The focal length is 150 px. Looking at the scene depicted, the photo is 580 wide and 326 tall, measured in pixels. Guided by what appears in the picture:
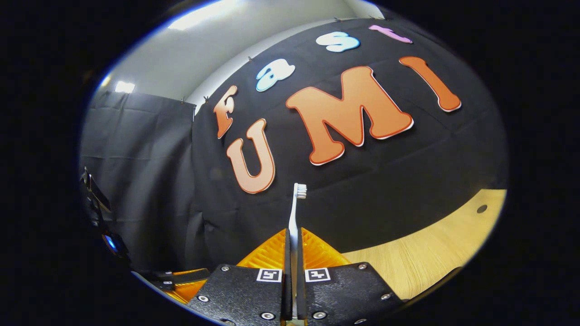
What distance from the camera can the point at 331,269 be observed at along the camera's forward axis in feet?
0.203

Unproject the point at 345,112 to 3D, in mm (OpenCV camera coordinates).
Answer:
(170, -197, 407)

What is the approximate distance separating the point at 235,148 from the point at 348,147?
50.5 cm

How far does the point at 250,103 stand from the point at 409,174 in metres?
0.726

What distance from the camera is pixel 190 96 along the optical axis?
50.10 inches

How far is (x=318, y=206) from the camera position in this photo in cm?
47.1

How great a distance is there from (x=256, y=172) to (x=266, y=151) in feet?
0.361

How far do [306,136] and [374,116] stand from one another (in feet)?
0.773

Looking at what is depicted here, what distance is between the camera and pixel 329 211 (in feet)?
1.485

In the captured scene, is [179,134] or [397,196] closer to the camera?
[397,196]

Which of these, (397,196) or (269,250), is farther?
(397,196)

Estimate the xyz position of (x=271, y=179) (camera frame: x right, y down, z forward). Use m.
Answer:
(-0.075, 0.053, 0.558)

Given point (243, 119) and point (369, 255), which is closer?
point (369, 255)

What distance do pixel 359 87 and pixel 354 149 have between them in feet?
0.794

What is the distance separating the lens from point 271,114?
1.796ft

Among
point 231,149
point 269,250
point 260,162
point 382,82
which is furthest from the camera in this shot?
point 231,149

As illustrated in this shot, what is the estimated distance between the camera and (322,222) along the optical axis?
46.4cm

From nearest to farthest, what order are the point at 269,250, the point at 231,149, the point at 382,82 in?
the point at 269,250, the point at 382,82, the point at 231,149

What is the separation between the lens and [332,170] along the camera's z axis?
44.4 centimetres

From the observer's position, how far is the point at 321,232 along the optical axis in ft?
1.525

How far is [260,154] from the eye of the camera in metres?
0.579

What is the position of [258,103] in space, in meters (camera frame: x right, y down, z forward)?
(-0.145, -0.327, 0.587)

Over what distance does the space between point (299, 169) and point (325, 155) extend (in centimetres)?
10.3
